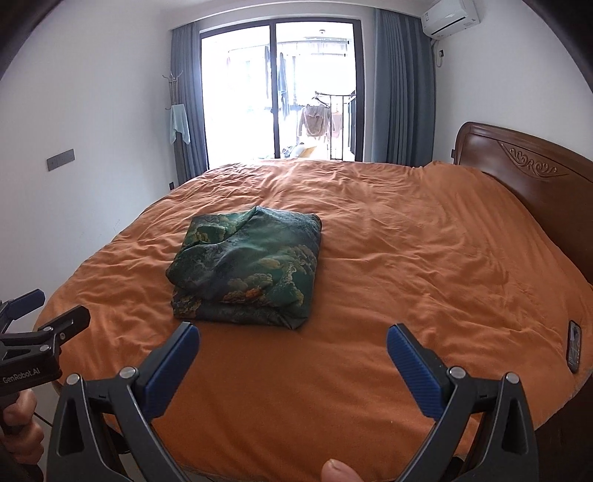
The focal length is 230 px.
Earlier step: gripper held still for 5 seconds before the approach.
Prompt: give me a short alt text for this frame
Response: Gripper view of a folded cloth on a bed in a bright bedroom.

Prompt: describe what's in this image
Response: A bedroom seen from behind a pair of gripper jaws, with a folded green patterned cloth on a big orange-covered bed, a phone near the right edge, and a bright glass door with curtains at the back.

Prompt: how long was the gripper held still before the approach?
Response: It was held still for 5 seconds.

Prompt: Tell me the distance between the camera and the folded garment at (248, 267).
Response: 36 cm

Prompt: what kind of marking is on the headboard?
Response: The headboard has a carved, leafy decorative design.

